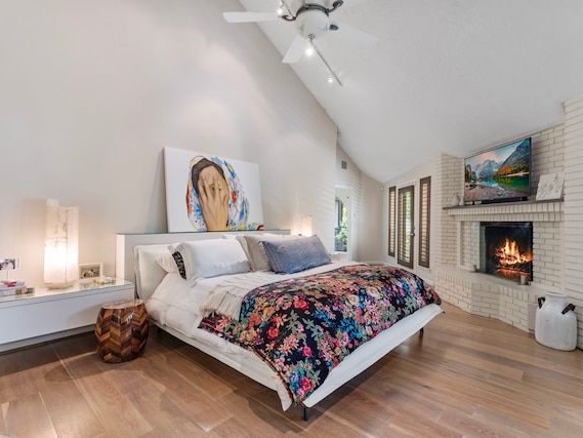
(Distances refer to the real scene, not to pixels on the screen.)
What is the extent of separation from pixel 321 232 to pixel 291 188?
3.51 feet

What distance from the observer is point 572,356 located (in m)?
2.70

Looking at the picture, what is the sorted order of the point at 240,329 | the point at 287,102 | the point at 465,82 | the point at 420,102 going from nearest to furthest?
the point at 240,329
the point at 465,82
the point at 420,102
the point at 287,102

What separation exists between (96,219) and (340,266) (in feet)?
8.19

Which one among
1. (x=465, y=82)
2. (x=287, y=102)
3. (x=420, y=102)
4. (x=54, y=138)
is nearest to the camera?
(x=54, y=138)

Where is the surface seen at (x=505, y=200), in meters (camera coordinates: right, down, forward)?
(2.64, -0.23, 3.86)

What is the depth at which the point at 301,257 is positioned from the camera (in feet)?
10.3

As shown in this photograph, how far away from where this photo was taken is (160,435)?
1665 mm

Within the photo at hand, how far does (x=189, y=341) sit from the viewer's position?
2.58 m

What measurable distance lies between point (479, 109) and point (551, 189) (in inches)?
47.0

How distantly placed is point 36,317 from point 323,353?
2.23m

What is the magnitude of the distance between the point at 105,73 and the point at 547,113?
15.0ft

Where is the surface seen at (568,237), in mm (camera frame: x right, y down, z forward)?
(2627, 174, 2967)

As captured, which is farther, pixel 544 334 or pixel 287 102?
pixel 287 102

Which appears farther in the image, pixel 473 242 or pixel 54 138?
pixel 473 242

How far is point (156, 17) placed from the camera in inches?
140

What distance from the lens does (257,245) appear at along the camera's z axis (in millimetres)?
3174

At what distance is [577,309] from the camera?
2889 millimetres

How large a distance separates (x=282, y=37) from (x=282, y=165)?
1872mm

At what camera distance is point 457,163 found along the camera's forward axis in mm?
5011

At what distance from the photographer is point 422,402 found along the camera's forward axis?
2.00 m

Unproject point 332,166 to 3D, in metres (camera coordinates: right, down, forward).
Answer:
(0.77, -0.99, 5.90)
